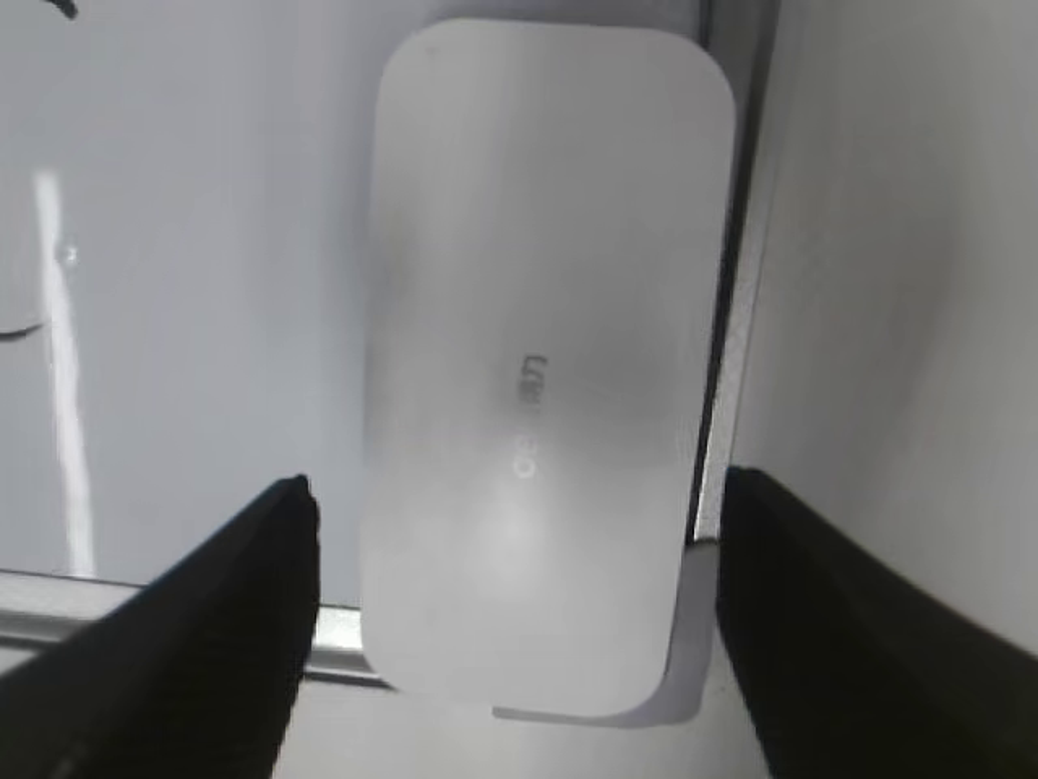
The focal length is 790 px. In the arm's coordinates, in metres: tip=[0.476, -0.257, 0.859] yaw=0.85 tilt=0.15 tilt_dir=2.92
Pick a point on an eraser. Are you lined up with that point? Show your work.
Eraser: pixel (544, 359)
Spot straight below the gripper: (523, 446)
Offset right in the image ≈ 0.004 m
Offset up in the image ≈ 0.017 m
Image right, in the arm's axes = (cos(yaw), sin(yaw)) = (cos(0.85), sin(0.85)) = (0.660, 0.751)
Image up, in the arm's axes = (-sin(yaw), cos(yaw)) = (-0.751, 0.660)
Move = offset right × image right + offset up × image up = 0.004 × (0.660, 0.751) + 0.017 × (-0.751, 0.660) = (-0.010, 0.014) m
Goal = tip + move = (0.476, -0.257) + (-0.010, 0.014) = (0.466, -0.243) m
Length of the move = √((-0.010)² + 0.014²) = 0.017 m
Lined up (within 0.02 m)? 0.017 < 0.02, so yes
